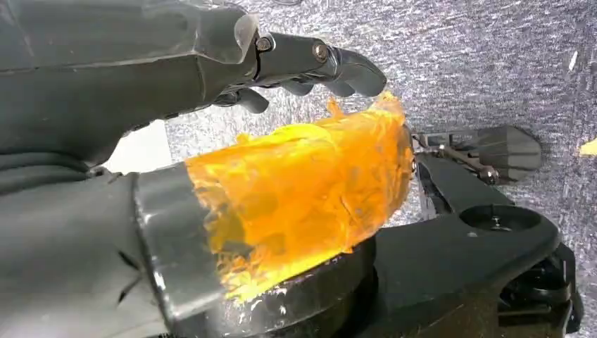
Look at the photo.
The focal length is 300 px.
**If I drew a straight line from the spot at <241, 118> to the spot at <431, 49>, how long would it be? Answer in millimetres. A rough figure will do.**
Around 591 millimeters.

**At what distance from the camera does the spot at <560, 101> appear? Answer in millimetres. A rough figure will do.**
Around 472 millimeters.

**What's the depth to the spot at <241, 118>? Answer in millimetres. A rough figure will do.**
Around 960 millimeters.

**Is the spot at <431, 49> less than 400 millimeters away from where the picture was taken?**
Nope.

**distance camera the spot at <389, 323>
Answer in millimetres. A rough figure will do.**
Around 126 millimeters.

